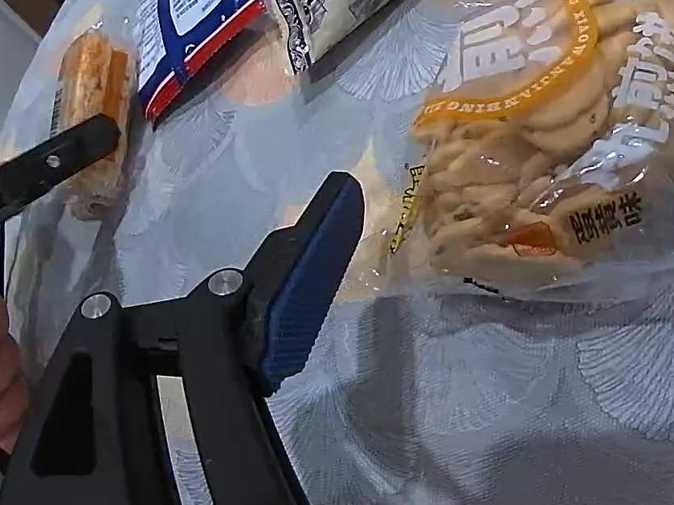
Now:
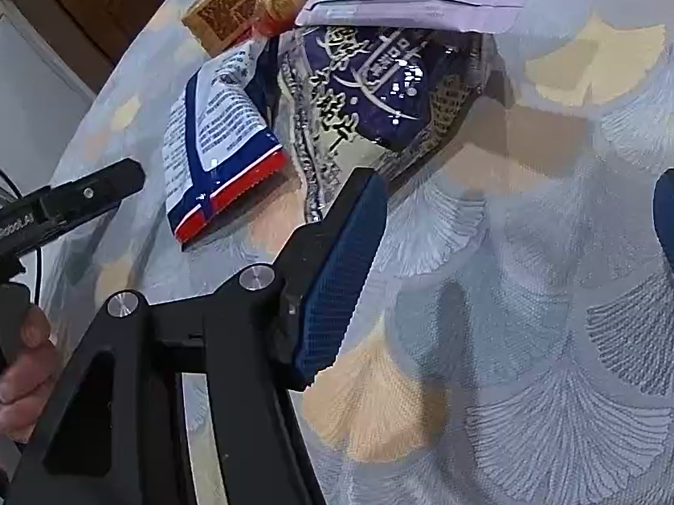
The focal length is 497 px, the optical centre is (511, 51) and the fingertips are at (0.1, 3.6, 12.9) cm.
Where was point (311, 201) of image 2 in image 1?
[294, 39]
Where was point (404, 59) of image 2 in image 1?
out of view
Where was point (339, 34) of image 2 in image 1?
out of view
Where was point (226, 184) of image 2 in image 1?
[202, 44]
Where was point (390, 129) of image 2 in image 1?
out of view
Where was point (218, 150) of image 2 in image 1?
[193, 12]
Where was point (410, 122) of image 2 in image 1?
out of view
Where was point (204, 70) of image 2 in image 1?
out of view
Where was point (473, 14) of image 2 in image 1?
out of view
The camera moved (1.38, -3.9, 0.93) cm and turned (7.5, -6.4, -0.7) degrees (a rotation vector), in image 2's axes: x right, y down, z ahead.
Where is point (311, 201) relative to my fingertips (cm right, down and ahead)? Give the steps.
Same point in image 1: (294, 39)
Lens distortion: too large to triangulate
Estimated depth: about 17.1 cm
Right of the camera: about -7.6 cm
Down from the camera: about 5.7 cm
From the fingertips = (right, down, depth) - fingertips = (-7.6, 5.7, 17.1) - (0.1, 3.6, 12.9) = (-7.7, 2.1, 4.2) cm
Would closing now pinch that exact spot? no
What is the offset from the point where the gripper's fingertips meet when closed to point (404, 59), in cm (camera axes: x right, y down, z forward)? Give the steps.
Same point in image 1: out of view, so can't triangulate
Estimated depth: about 16.8 cm
Right of the camera = (x - centre x) * depth / focal length = (404 - 511) * 16.8 / 497 = -3.6 cm
Down from the camera = (y - centre y) * depth / focal length = (59 - 51) * 16.8 / 497 = 0.3 cm
From the fingertips = (right, down, depth) - fingertips = (-3.6, 0.3, 16.8) - (0.1, 3.6, 12.9) = (-3.7, -3.3, 3.9) cm
Would closing now pinch that exact spot? no
